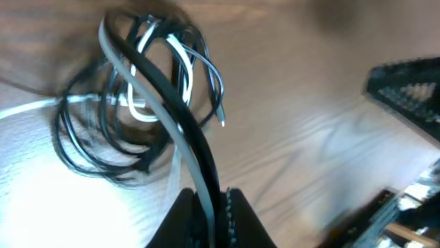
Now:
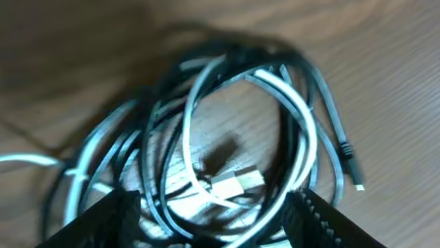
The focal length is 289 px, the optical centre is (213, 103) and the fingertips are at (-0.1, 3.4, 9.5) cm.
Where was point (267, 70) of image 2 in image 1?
[175, 35]
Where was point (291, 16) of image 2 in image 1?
out of view
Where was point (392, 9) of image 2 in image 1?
[251, 19]
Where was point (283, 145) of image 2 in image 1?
[174, 78]
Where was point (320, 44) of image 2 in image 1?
[205, 25]
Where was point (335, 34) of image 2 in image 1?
[216, 21]
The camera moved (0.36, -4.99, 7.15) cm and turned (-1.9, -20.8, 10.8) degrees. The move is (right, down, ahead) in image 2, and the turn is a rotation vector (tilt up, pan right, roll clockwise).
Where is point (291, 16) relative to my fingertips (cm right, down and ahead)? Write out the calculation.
Match in image 1: out of view, so can't triangulate
Depth by eye ≈ 16.7 cm
Right of the camera = (x − centre x) × depth ÷ focal length = (291 − 213) × 16.7 ÷ 289 = 4.5 cm
Down from the camera = (y − centre y) × depth ÷ focal length = (16 − 103) × 16.7 ÷ 289 = -5.0 cm
From the fingertips = (right, down, depth) − fingertips = (4.5, -5.0, 16.7) − (-0.1, 3.4, 9.5) = (4.6, -8.4, 7.2) cm
Between the fingers? no
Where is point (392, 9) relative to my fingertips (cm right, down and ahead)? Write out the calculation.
Match in image 1: (251, 19)
Lens distortion: small
Corrected for the turn = (251, 19) rotated by (1.9, 20.8, -10.8) degrees = (348, -19)
Parallax in x = 348 − 392 = -44 px
Pixels from centre = 348 − 213 = 135 px
Depth = (focal length × move right − pixels from centre × move ahead) ÷ parallax = (289 × 0.36 − 135 × 7.15) ÷ (-44) = (104.04 − 965.25) ÷ (-44) = -861.21 ÷ (-44) = 19.6 cm
Right of the camera ≈ 12.3 cm
Down from the camera ≈ -6.5 cm
From the fingertips = (right, down, depth) − fingertips = (12.3, -6.5, 19.6) − (-0.1, 3.4, 9.5) = (12.4, -9.9, 10.1) cm
Between the fingers? no
